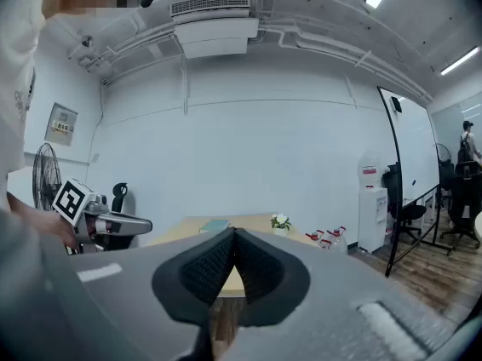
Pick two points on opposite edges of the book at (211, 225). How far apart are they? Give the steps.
Actual size: about 20.5 cm
Opposite edges: (201, 227), (228, 224)
Apparent size = sqrt((228 - 201)^2 + (227 - 224)^2) = 27 px
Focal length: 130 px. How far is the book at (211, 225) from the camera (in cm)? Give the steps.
Distance from the camera = focal length * actual size / apparent size = 130 * 20.5 / 27 = 98.7 cm
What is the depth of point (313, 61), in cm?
154.9
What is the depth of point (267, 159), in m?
1.412
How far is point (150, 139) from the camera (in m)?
1.480
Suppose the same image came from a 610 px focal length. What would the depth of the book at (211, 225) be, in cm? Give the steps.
Distance from the camera = focal length * actual size / apparent size = 610 * 20.5 / 27 = 463.1 cm
